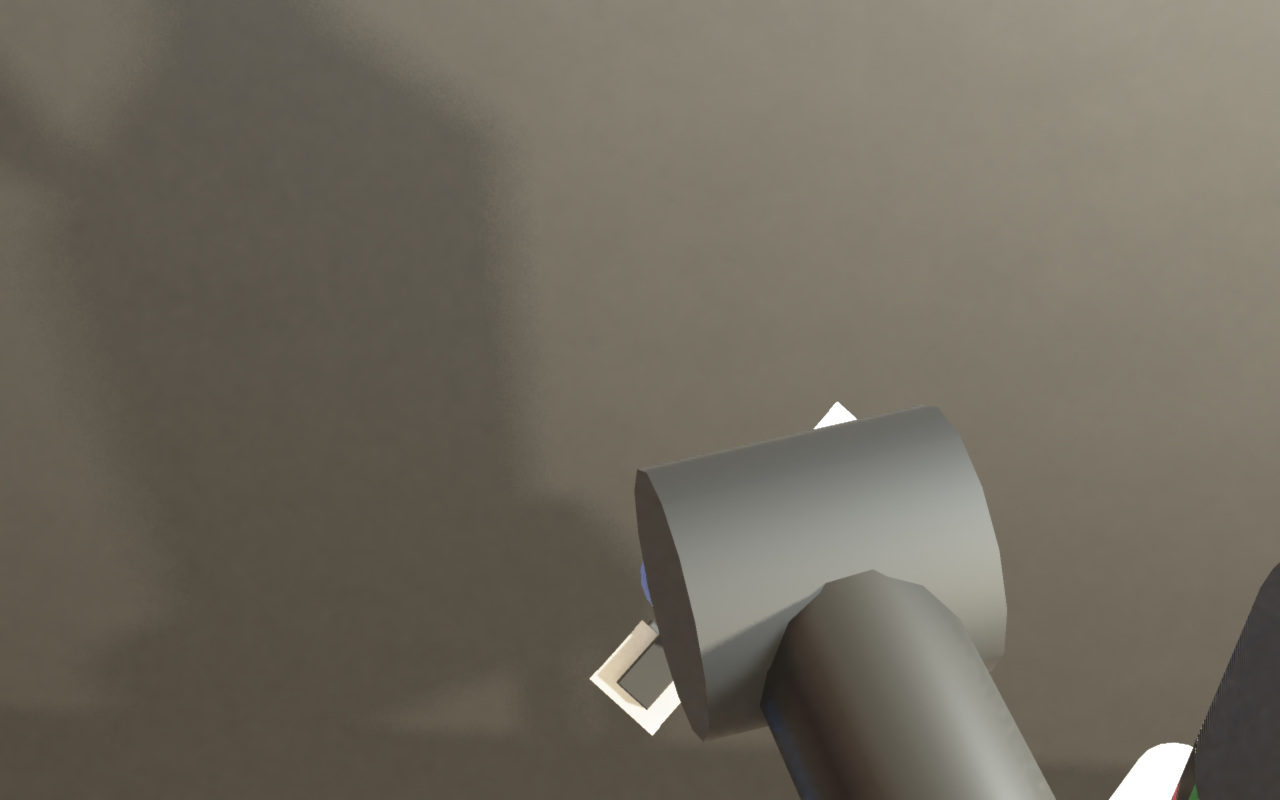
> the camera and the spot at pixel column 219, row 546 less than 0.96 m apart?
No
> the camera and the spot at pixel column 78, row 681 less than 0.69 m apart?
No
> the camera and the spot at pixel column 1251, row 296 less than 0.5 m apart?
No
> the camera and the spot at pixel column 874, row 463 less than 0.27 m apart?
No
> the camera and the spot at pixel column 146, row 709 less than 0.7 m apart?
No
